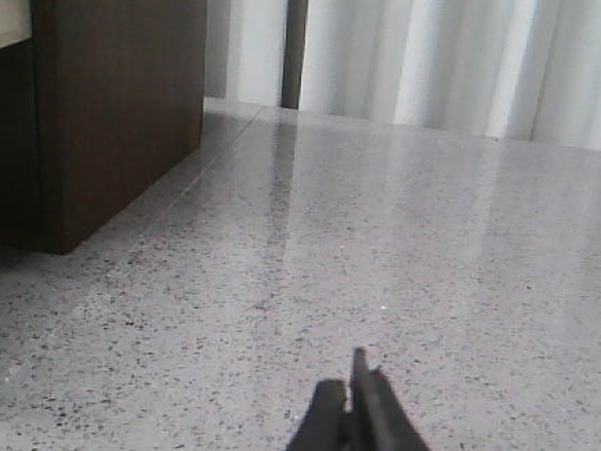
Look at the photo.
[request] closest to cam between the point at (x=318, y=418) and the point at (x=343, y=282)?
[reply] point at (x=318, y=418)
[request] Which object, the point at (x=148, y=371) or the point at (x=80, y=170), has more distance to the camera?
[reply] point at (x=80, y=170)
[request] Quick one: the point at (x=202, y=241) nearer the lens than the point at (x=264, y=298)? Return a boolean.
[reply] False
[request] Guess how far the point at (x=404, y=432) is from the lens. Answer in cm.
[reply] 9.1
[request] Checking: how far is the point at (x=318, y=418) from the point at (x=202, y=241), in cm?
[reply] 32.7
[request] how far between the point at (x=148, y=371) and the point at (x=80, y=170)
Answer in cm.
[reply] 14.1
